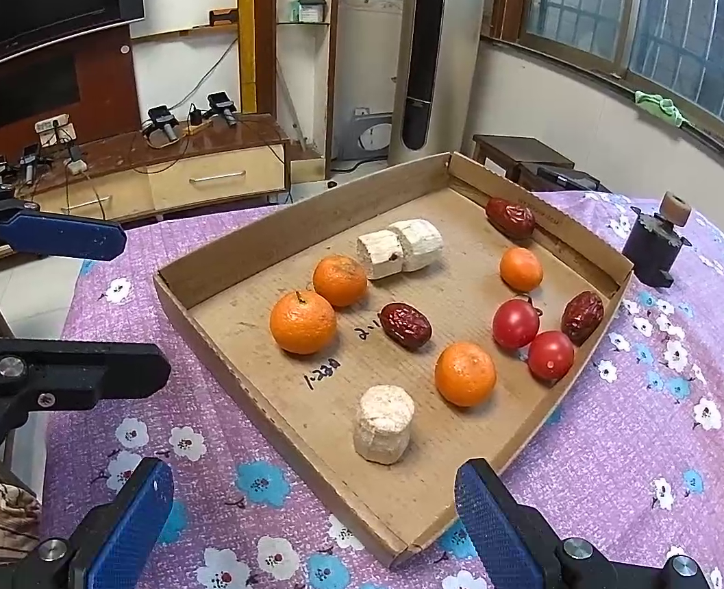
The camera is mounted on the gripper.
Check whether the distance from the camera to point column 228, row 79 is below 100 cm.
No.
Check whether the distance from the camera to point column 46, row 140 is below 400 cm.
Yes.
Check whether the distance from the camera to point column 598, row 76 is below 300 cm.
Yes.
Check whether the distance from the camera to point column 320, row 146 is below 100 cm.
No.
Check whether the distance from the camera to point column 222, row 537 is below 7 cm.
No.
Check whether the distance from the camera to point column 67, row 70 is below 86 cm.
No.
